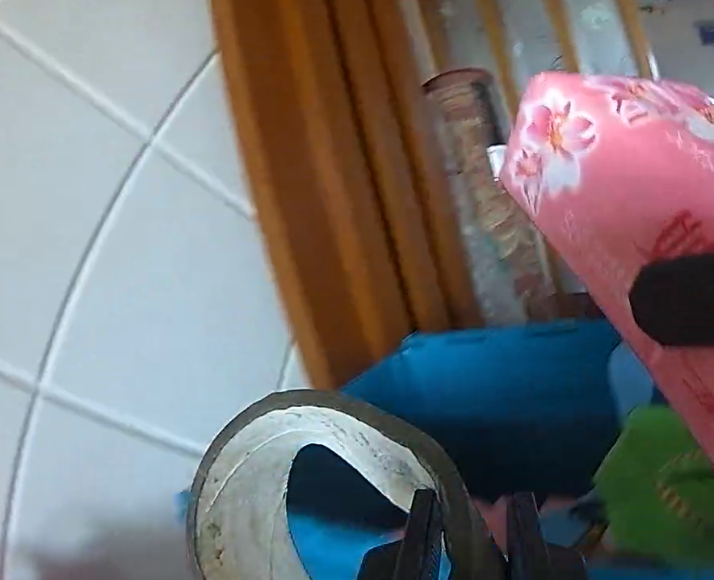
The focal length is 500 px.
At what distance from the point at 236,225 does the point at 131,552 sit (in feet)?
1.866

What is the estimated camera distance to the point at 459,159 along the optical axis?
50.42 inches

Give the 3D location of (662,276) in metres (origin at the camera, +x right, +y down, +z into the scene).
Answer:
(0.053, -0.004, 0.076)

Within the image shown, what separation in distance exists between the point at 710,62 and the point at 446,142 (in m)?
3.316

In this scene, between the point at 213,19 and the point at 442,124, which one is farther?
the point at 442,124

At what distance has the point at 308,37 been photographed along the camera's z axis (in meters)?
0.846

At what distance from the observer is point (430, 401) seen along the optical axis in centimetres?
68.6

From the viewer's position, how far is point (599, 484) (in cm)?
39.1

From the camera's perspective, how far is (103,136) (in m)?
0.701

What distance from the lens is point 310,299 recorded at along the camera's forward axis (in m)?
0.841

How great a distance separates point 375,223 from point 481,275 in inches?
15.84

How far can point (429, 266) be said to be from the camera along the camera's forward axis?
1045mm

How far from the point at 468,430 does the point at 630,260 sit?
609 mm

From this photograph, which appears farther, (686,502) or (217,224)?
(217,224)

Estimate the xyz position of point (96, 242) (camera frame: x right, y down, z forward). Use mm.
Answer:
(-399, -86, 682)

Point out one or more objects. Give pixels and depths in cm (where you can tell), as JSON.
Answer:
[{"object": "white tiled wall", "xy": [26, 195]}, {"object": "grey tape roll", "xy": [275, 504], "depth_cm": 16.4}, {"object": "pack", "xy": [664, 252], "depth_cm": 8.0}]

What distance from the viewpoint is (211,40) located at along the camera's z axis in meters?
0.864

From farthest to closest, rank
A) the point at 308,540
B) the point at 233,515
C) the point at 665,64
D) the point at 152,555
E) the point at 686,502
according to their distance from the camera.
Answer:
the point at 665,64
the point at 152,555
the point at 686,502
the point at 308,540
the point at 233,515
